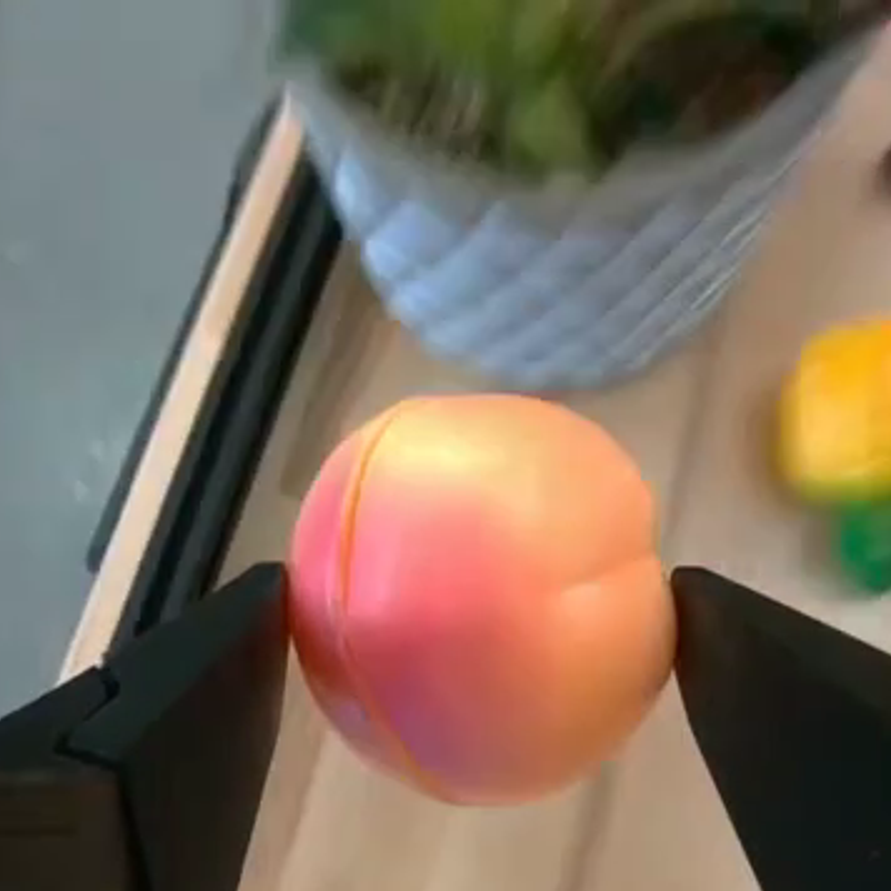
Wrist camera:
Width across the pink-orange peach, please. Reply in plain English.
Looks like 4.6 cm.
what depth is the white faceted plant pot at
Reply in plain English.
Around 18.1 cm.
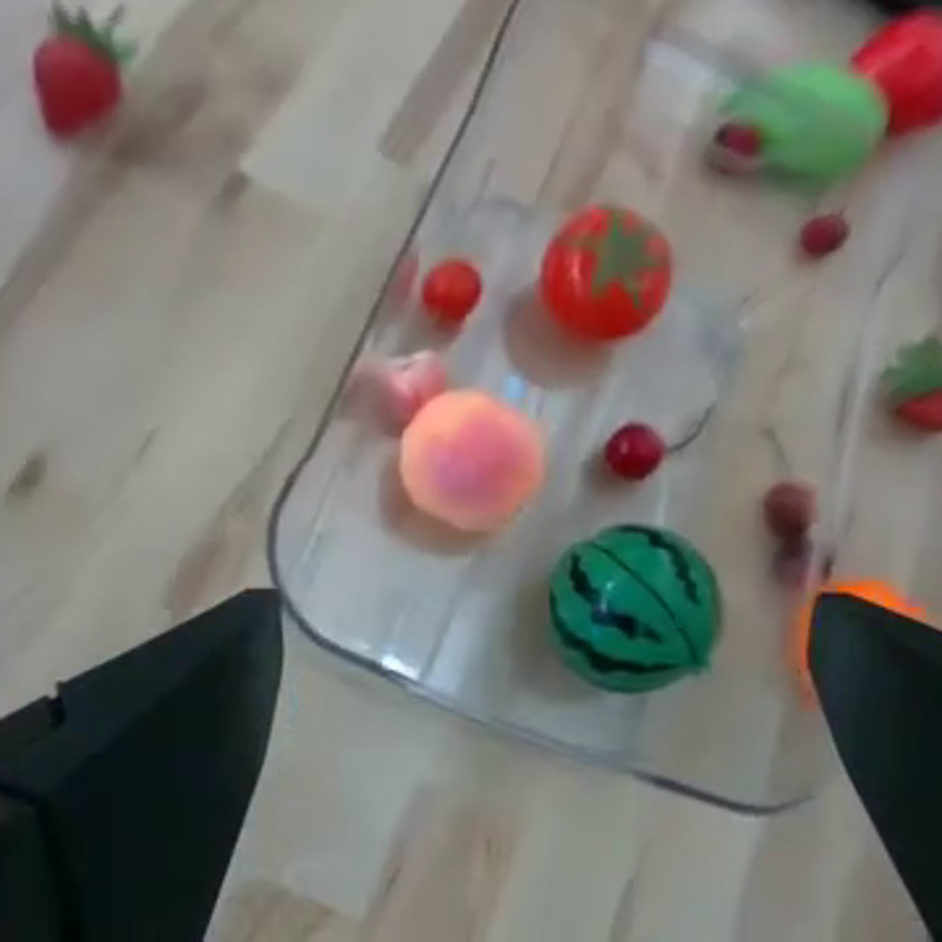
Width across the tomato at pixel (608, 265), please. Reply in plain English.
Looks like 5.4 cm.
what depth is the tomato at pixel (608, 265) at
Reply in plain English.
Around 33.8 cm.
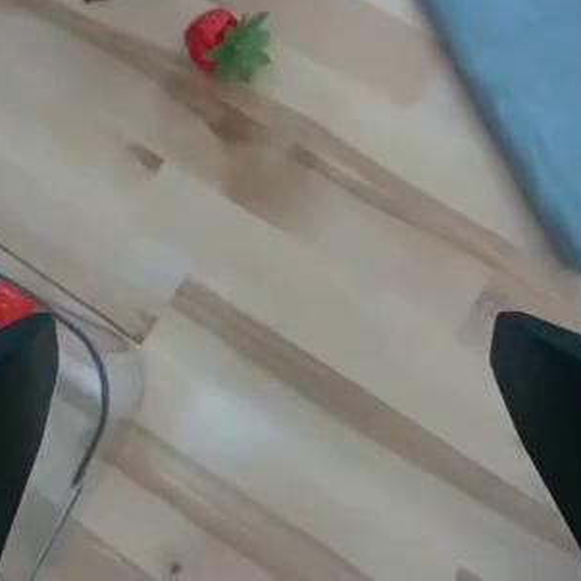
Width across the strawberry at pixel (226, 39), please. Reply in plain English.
Looks like 4.1 cm.
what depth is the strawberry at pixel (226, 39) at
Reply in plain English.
Around 31.5 cm.
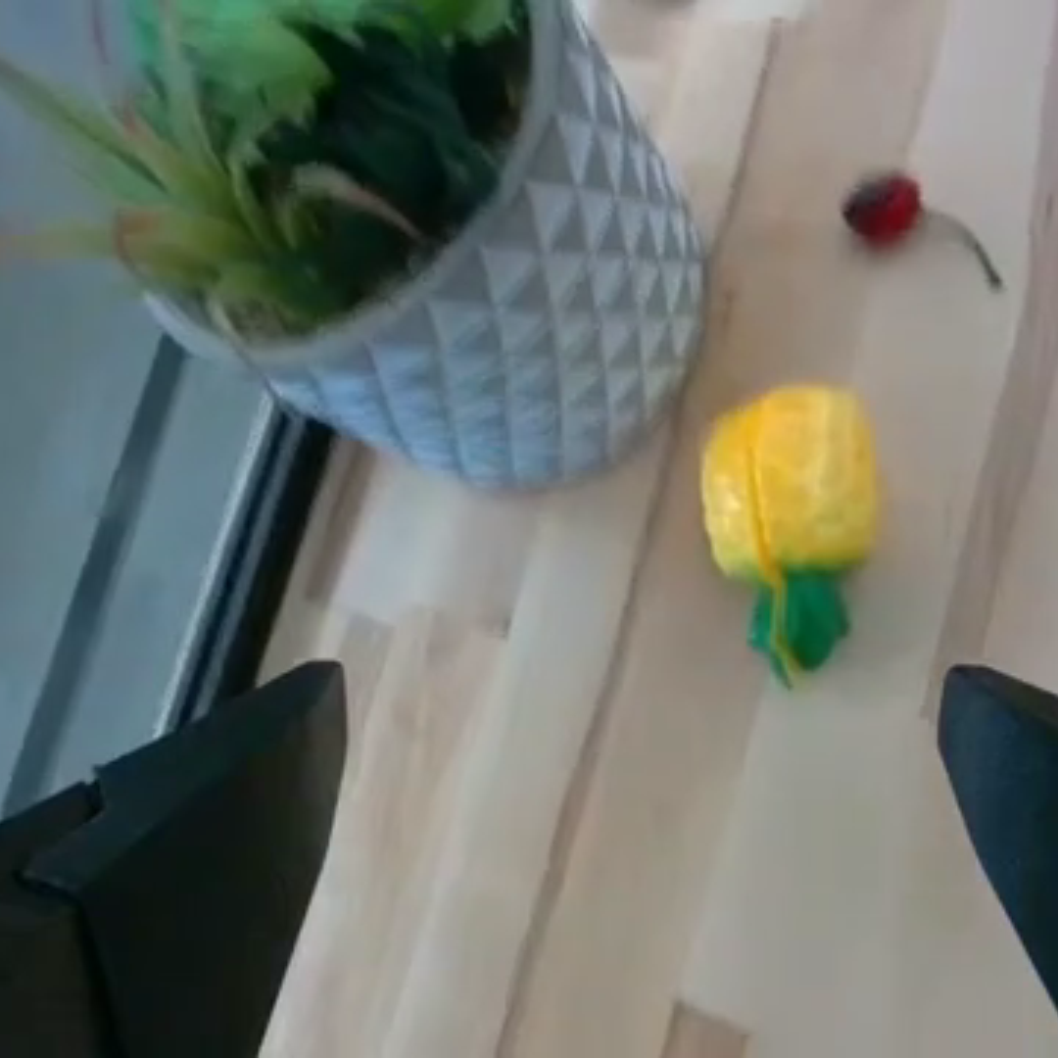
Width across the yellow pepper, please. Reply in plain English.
Looks like 4.4 cm.
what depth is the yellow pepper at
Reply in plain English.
Around 25.0 cm.
